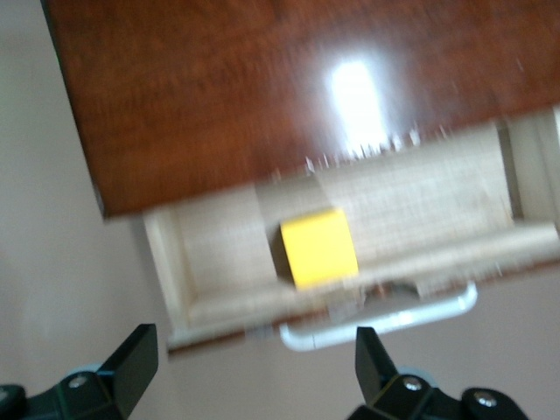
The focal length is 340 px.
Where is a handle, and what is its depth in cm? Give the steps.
Position in the image: (407, 312)
Opposite edges: (282, 340), (477, 294)
Apparent size = sqrt((477 - 282)^2 + (340 - 294)^2) = 200 px
Actual size ≈ 16.6 cm
Distance = focal length * actual size / apparent size = 340 * 16.6 / 200 = 28.2 cm
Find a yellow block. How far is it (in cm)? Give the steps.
Position in the image: (318, 240)
Opposite edges: (311, 215), (327, 281)
Apparent size = sqrt((327 - 311)^2 + (281 - 215)^2) = 68 px
Actual size ≈ 5.1 cm
Distance = focal length * actual size / apparent size = 340 * 5.1 / 68 = 25.5 cm
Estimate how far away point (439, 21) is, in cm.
20.9
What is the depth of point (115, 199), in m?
0.211
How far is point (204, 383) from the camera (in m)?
0.398
